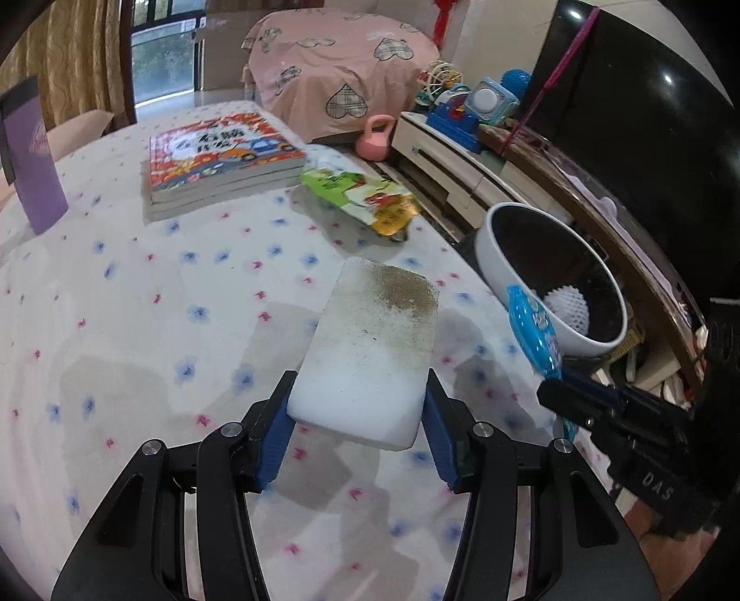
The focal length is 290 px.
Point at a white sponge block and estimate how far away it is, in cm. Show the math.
Location: (375, 342)
Opposite edges: (314, 334), (427, 371)
Size in the image = √((427 - 314)² + (371 - 334)²) = 119 px
Real size ≈ 4.7 cm
Distance = focal length · real size / size in the image = 290 · 4.7 / 119 = 11.5 cm
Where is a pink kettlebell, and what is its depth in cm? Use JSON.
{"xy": [377, 139], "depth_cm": 128.2}
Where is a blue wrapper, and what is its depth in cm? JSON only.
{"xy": [537, 333], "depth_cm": 13.6}
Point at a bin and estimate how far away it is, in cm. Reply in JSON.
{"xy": [500, 264], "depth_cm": 21.8}
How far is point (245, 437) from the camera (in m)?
0.074
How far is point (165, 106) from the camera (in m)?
1.878
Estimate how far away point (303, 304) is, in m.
0.189
